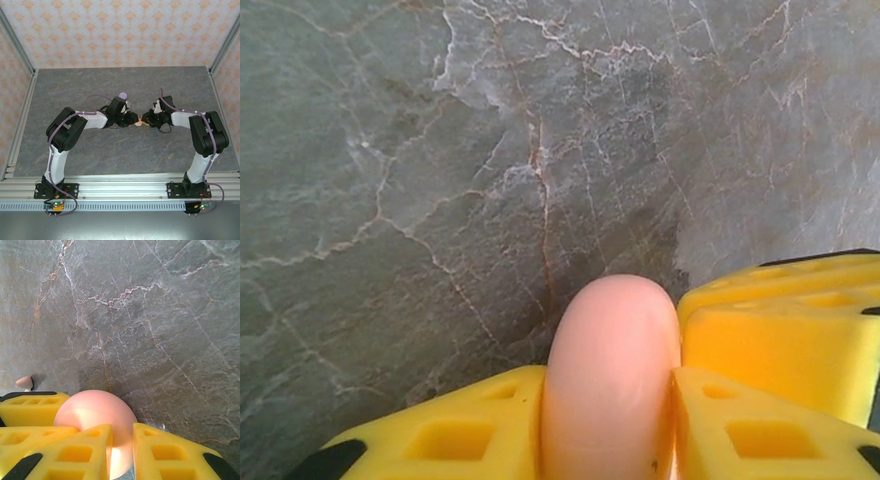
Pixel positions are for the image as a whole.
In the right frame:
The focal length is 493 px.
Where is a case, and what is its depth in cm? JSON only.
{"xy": [610, 332], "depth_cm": 8.2}
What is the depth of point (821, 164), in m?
0.217
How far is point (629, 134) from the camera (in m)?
0.118
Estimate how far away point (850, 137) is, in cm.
24.3
